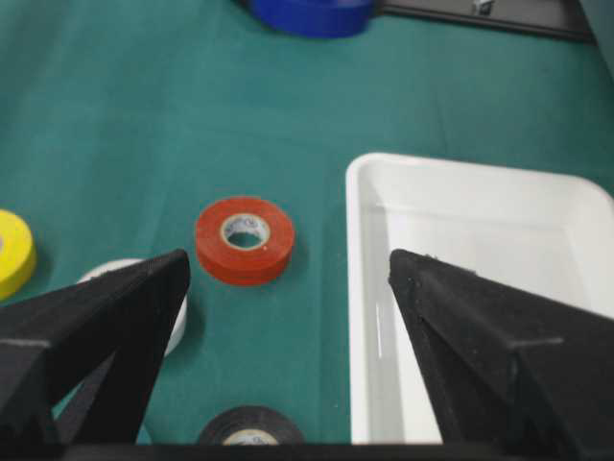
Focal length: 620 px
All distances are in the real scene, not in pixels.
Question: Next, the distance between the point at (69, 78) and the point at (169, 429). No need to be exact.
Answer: Roughly 361 mm in a straight line.

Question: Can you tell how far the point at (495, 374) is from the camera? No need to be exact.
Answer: 92 mm from the camera.

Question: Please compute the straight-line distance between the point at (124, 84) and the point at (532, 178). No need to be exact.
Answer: Approximately 373 mm.

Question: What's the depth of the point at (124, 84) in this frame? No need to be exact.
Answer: I'd estimate 579 mm.

